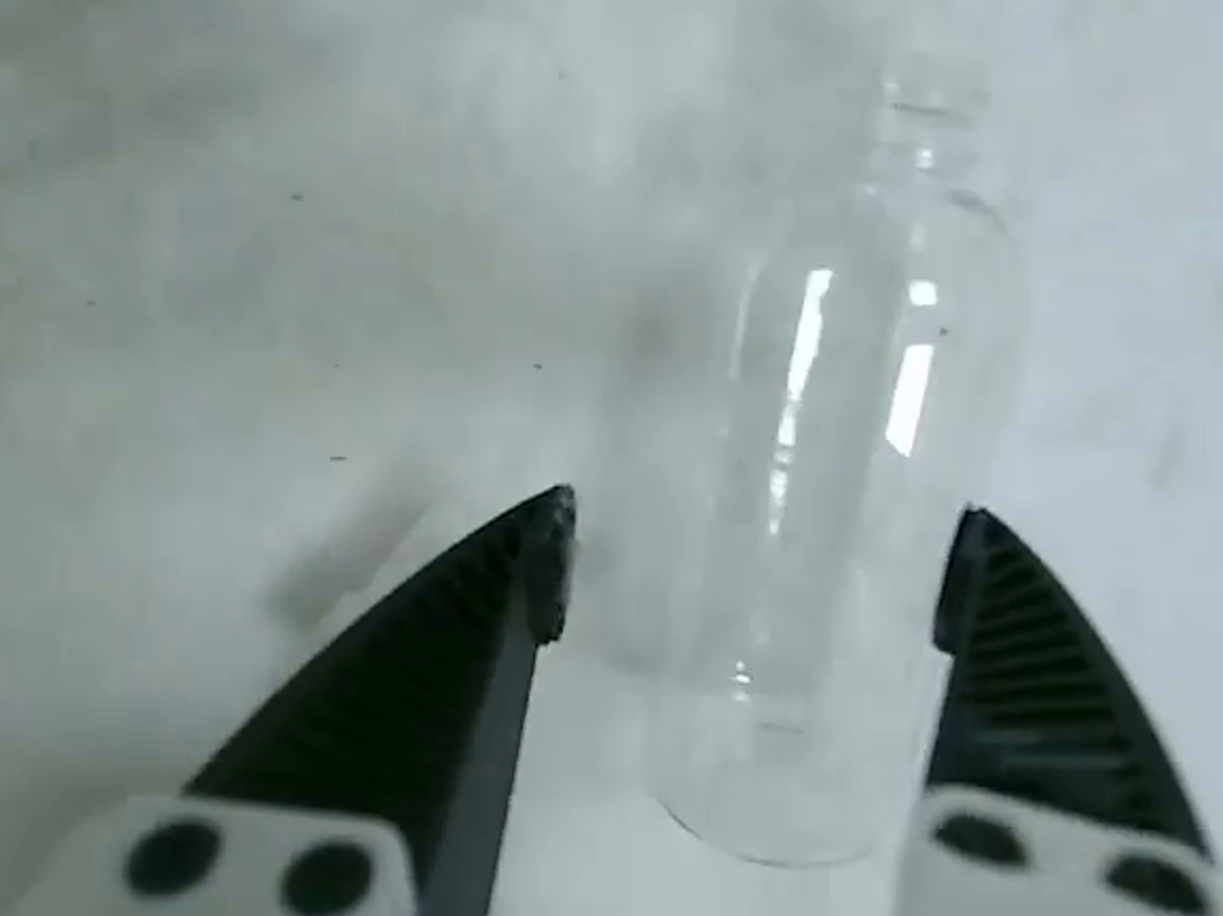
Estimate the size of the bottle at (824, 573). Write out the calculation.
Physical size ~ 15.2 cm
Edges: (761, 861), (936, 66)
Apparent size = sqrt((936 - 761)**2 + (861 - 66)**2) = 814 px
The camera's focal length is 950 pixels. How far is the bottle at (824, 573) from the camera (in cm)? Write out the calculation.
Depth = focal length * physical size / apparent size = 950 * 15.2 / 814 = 17.7 cm
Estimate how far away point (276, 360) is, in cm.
16.4
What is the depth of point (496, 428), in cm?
16.8
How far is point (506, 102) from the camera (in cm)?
15.5
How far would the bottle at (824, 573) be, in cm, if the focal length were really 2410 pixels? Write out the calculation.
Depth = focal length * physical size / apparent size = 2410 * 15.2 / 814 = 45.0 cm
